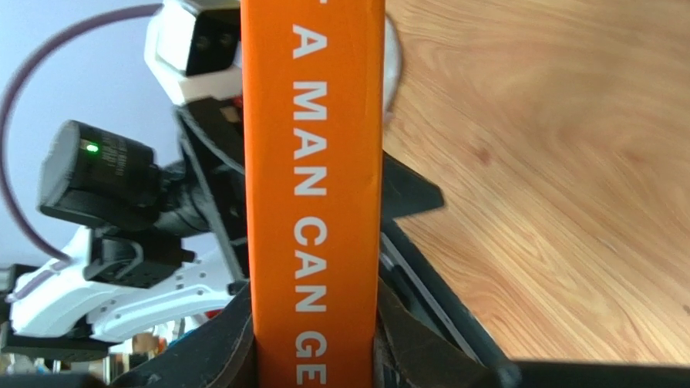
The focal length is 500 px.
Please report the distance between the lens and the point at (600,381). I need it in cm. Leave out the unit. 3.4
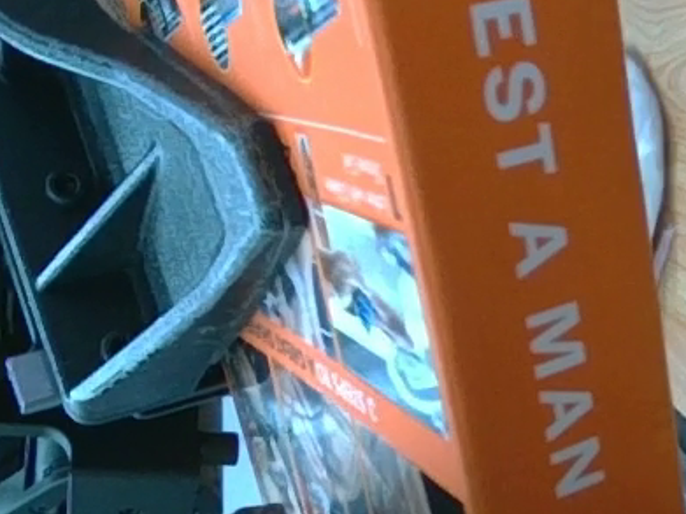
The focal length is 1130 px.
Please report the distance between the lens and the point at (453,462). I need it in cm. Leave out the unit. 11.1
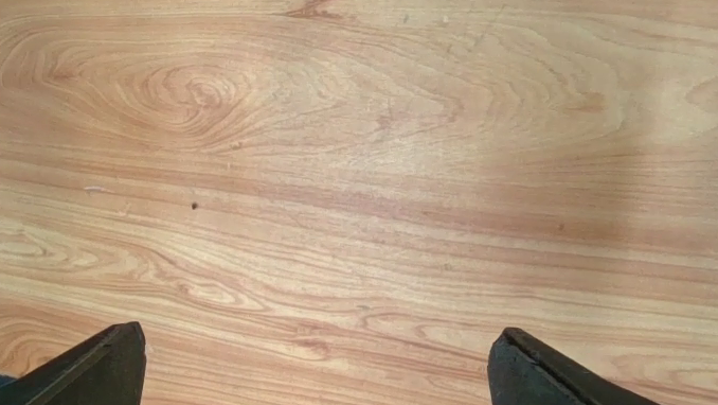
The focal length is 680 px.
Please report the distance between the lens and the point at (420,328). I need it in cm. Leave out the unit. 28.6
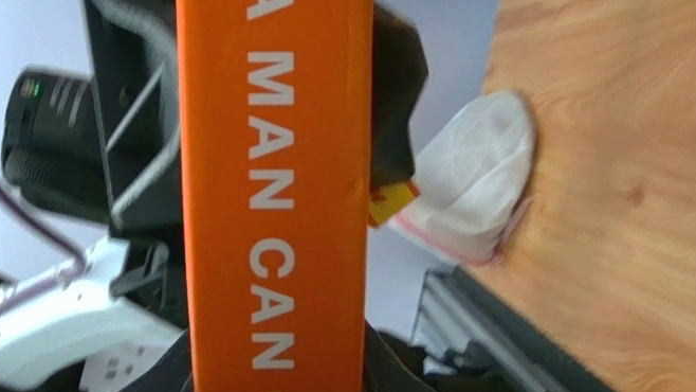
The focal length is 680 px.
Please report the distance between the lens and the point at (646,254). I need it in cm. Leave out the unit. 41.7
